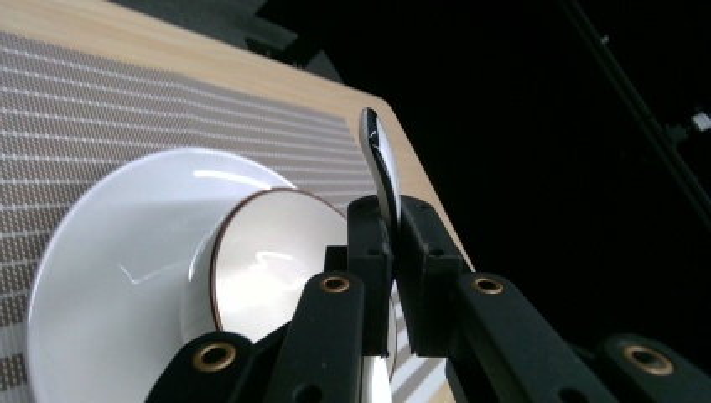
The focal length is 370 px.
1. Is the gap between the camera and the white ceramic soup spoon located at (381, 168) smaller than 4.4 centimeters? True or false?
false
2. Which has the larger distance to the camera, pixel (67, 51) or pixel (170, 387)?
pixel (67, 51)
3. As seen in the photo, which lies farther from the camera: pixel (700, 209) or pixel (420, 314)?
pixel (700, 209)
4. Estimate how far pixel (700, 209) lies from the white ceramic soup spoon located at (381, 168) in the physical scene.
120.0 centimeters
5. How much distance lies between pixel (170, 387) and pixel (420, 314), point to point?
5.0 centimeters
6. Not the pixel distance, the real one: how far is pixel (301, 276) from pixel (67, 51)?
18.9 centimeters
